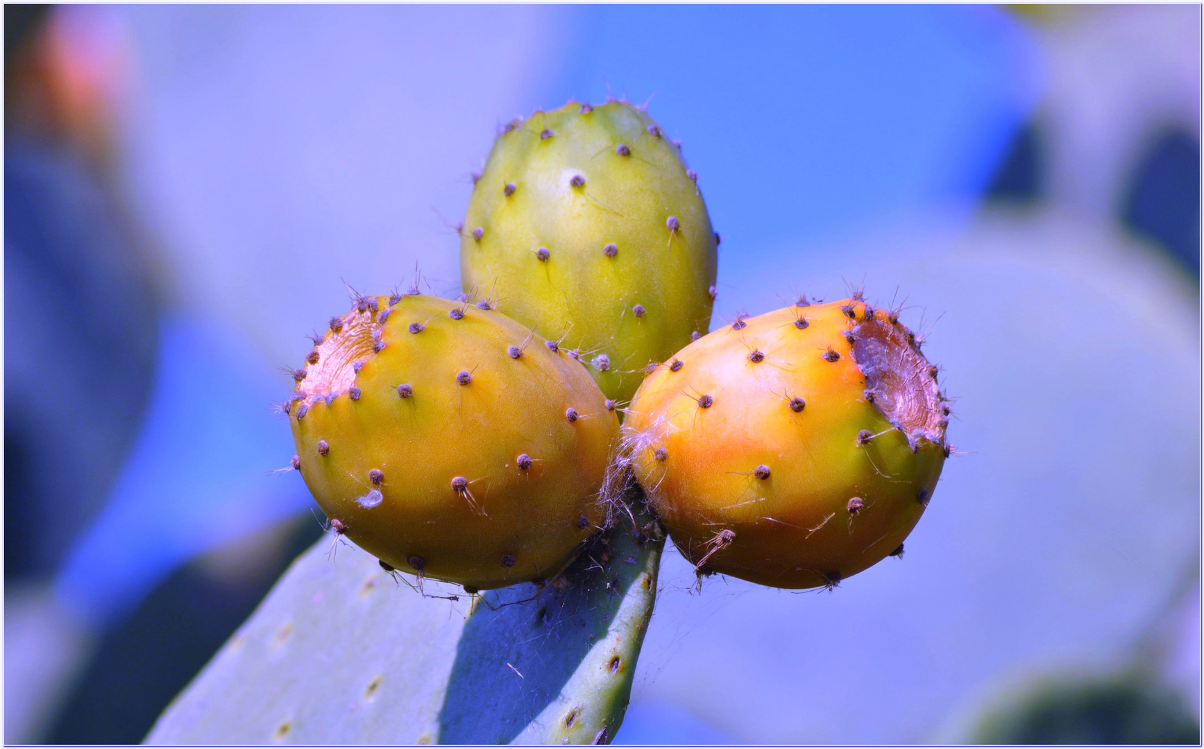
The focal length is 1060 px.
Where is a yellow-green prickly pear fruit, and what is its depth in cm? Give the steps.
Pixel: (452, 441)
Edge pixels: (307, 361), (601, 520)
Span in pixels = √((601 − 307)² + (520 − 361)²) = 334 px
Actual span ≈ 6.3 cm
Distance from the camera = focal length × actual span / span in pixels = 1060 × 6.3 / 334 = 20.0 cm
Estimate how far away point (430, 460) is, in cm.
19.3
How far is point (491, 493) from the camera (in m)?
0.198
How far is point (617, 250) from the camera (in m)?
0.239
